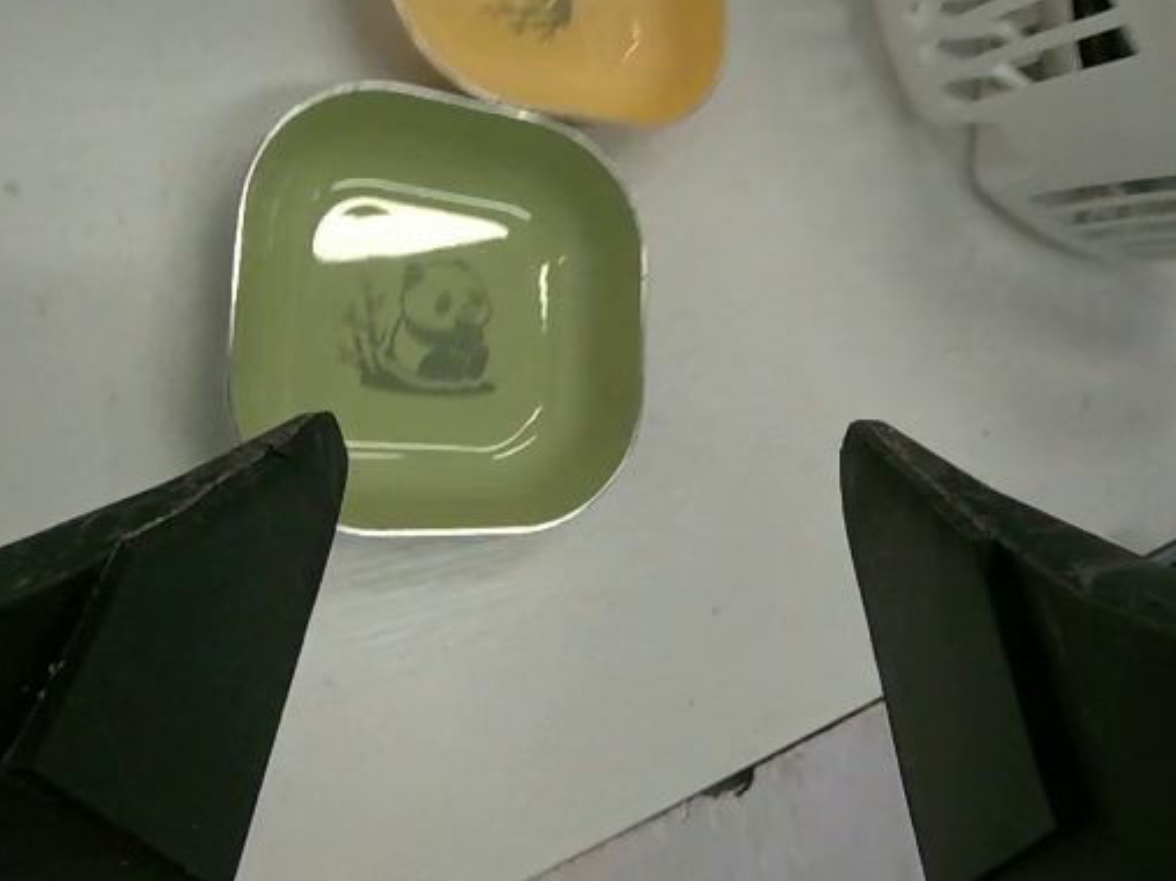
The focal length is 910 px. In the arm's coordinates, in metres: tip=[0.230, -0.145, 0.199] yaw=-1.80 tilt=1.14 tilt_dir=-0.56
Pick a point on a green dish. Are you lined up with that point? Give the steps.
Green dish: at (434, 339)
Spot straight below the gripper: (291, 456)
Error right in the image ≈ 0.047 m
Error up in the image ≈ 0.043 m
Image right, in the arm's axes = (cos(yaw), sin(yaw)) = (cos(-1.80), sin(-1.80)) = (-0.227, -0.974)
Image up, in the arm's axes = (-sin(yaw), cos(yaw)) = (0.974, -0.227)
Move = error right · image right + error up · image up = 0.047 · (-0.227, -0.974) + 0.043 · (0.974, -0.227) = (0.031, -0.056) m
Goal = tip + move = (0.230, -0.145) + (0.031, -0.056) = (0.261, -0.201) m
Length of the move = √(0.031² + (-0.056)²) = 0.064 m
Lined up (within 0.02 m)? 0.064 ≥ 0.02, so no
